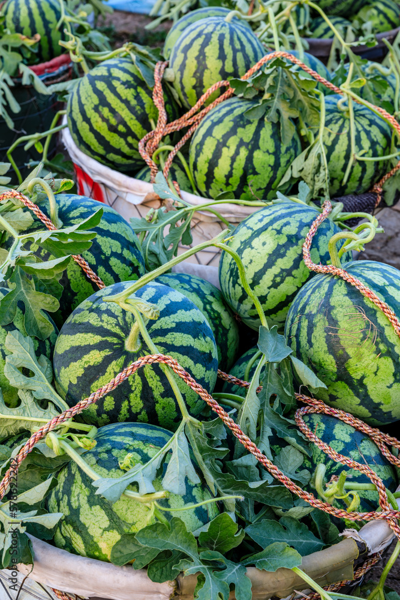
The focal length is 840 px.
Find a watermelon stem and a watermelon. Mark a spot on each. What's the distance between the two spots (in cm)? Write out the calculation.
Watermelon stem: pixel (50, 199), depth: about 130.3 cm
Watermelon: pixel (125, 513), depth: about 109.0 cm
Difference across the image: about 45.5 cm
Depth difference = 130.3 - 109.0 = 21.3 cm
Straight-line distance = sqrt(difference across the image^2 + depth difference^2) = sqrt(45.5^2 + 21.3^2) = 50.2 cm
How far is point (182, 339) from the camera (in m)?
1.225
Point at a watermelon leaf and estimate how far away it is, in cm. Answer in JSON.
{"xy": [33, 365], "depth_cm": 121.6}
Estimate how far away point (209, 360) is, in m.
1.256
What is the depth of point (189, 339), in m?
1.231
